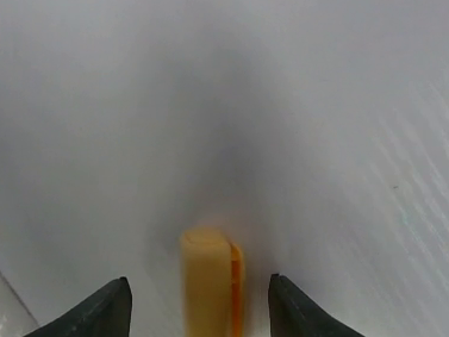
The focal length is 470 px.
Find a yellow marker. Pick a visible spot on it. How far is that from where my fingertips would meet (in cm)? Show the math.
Where the fingertips would meet: at (199, 287), depth: about 14.9 cm
Yellow marker: at (211, 259), depth: about 13.7 cm
Forward = object depth - fingertip depth = 13.7 - 14.9 = -1.2 cm
Right of the fingertips: about 0.4 cm
Down from the fingertips: about -1.0 cm
Straight-line distance = sqrt(forward^2 + right^2 + down^2) = sqrt((-1.2)^2 + 0.4^2 + (-1.0)^2) = 1.6 cm
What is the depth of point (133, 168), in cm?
15.3
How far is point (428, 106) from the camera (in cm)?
12.3
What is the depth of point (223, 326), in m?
0.142
